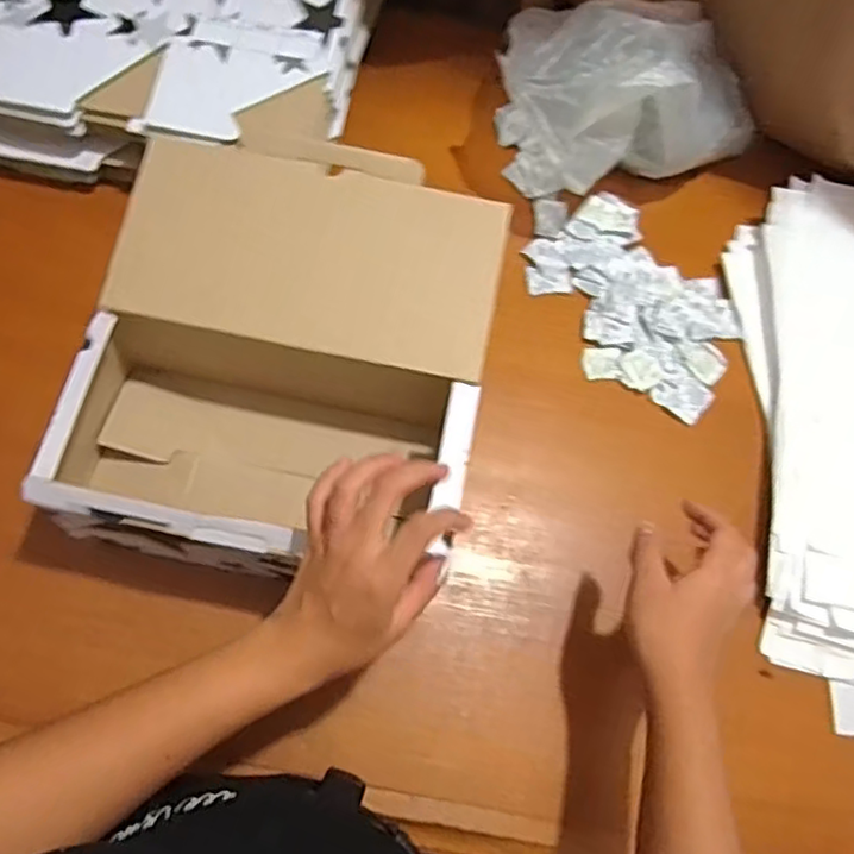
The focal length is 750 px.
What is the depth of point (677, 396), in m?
0.636
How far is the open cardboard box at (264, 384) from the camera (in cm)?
58.6
